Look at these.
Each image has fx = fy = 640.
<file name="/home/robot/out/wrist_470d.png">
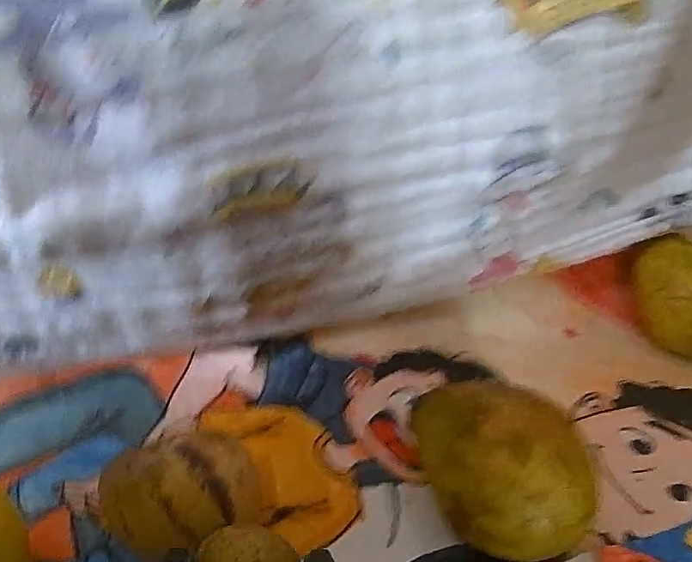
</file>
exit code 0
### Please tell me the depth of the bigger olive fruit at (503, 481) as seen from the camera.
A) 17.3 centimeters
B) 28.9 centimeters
A

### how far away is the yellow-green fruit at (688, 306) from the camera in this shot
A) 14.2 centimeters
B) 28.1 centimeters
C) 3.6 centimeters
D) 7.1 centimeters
B

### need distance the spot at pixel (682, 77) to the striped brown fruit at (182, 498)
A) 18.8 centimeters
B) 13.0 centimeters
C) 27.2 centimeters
C

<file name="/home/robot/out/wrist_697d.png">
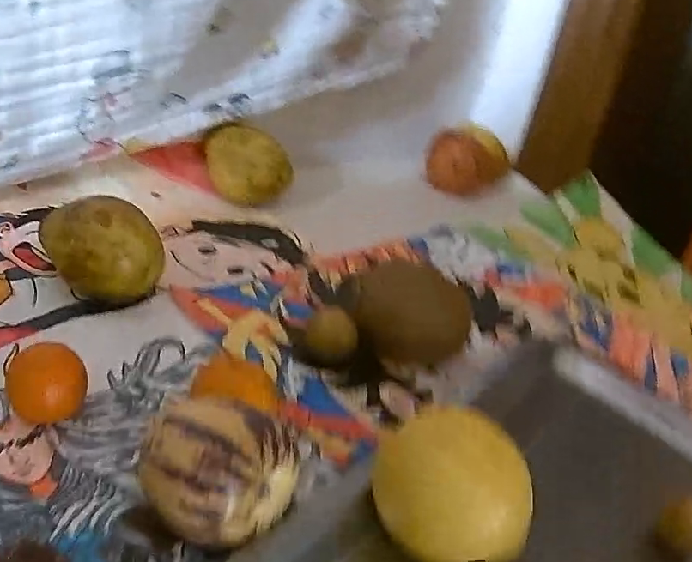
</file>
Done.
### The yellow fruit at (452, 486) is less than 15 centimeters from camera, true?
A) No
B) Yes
A

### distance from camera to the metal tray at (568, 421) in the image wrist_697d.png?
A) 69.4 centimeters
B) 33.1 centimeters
B

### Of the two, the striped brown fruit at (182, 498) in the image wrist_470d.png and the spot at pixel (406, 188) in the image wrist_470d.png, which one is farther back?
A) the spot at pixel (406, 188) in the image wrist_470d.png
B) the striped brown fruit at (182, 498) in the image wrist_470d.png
A

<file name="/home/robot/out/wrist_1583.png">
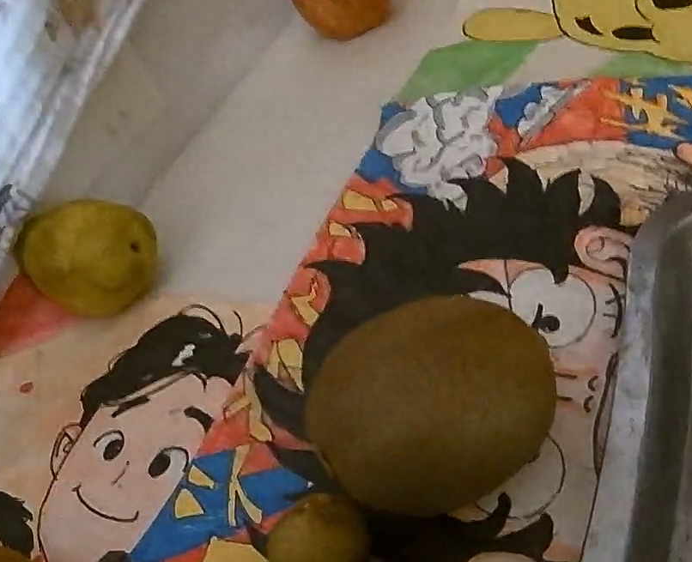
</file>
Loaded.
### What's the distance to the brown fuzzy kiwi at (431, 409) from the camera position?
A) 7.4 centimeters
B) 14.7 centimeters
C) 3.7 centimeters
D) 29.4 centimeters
B

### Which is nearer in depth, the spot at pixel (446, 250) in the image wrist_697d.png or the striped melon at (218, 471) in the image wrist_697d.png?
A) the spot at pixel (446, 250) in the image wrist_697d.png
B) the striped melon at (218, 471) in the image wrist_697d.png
B

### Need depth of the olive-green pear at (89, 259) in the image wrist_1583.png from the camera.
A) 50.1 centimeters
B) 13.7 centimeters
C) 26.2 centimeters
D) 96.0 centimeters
C

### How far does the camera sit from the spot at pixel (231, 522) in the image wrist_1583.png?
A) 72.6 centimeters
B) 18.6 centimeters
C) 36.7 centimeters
B

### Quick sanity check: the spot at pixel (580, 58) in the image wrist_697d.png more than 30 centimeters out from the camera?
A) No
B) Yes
B

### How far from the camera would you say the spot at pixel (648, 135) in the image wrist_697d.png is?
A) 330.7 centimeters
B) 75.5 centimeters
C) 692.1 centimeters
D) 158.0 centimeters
B

